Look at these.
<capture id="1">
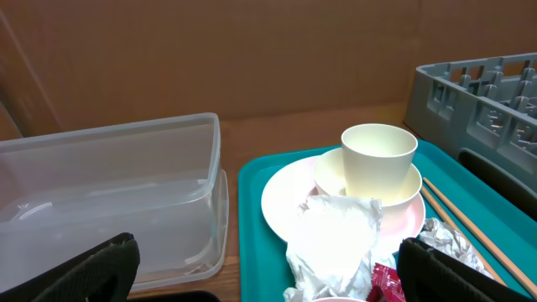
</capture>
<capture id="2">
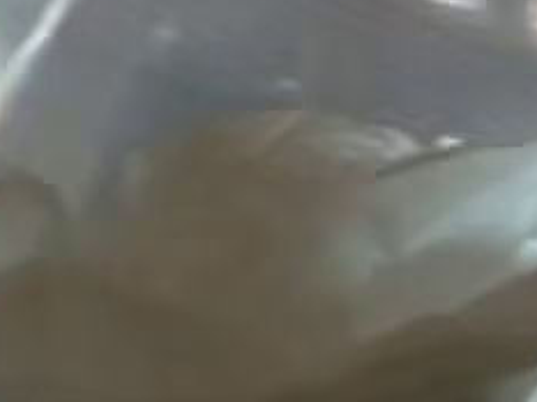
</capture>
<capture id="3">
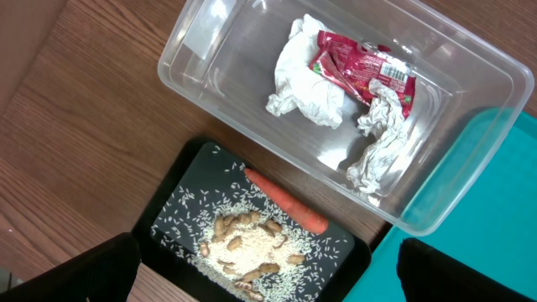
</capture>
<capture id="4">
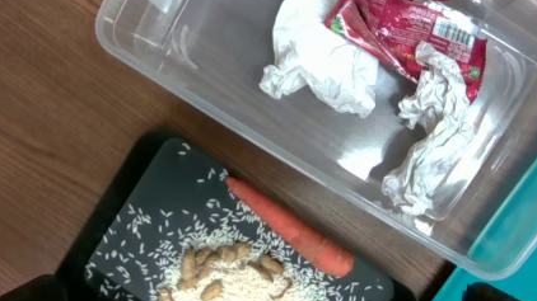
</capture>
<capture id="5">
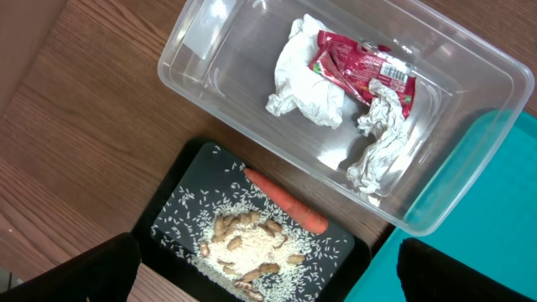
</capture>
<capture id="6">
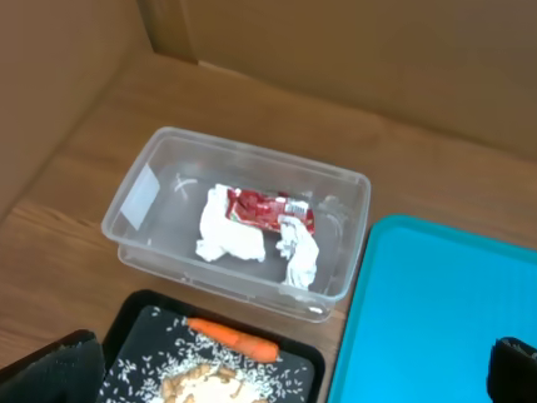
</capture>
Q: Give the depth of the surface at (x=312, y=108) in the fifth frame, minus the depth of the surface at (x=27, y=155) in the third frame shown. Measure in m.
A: -0.068 metres.
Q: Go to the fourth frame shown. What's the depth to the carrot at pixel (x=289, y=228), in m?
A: Around 0.346 metres.
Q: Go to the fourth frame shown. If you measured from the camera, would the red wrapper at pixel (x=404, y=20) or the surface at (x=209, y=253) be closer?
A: The red wrapper at pixel (x=404, y=20).
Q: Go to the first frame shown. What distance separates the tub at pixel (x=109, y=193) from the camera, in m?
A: Around 0.408 metres.
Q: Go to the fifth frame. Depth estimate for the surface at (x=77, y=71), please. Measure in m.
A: Around 0.379 metres.
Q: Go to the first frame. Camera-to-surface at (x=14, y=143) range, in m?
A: Around 0.363 metres.
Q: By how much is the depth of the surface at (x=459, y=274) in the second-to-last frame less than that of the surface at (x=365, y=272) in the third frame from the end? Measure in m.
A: 0.300 metres.
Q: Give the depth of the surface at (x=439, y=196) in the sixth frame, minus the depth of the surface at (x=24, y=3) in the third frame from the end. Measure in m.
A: 0.275 metres.
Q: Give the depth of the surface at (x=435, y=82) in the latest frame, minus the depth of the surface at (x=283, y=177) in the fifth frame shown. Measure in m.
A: 0.266 metres.
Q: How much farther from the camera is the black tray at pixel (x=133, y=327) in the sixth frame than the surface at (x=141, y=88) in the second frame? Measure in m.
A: 0.255 metres.
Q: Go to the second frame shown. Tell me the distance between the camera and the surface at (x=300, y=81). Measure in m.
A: Around 0.286 metres.
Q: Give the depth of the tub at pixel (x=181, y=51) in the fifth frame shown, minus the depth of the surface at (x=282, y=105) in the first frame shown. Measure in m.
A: -0.329 metres.
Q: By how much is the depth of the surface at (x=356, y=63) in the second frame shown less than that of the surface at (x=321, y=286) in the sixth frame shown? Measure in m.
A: 0.287 metres.
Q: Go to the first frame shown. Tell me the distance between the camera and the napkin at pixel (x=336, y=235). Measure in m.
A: Around 0.250 metres.
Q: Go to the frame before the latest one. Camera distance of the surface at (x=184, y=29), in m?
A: Around 0.267 metres.
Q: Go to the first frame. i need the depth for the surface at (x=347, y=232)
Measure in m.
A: Around 0.250 metres.
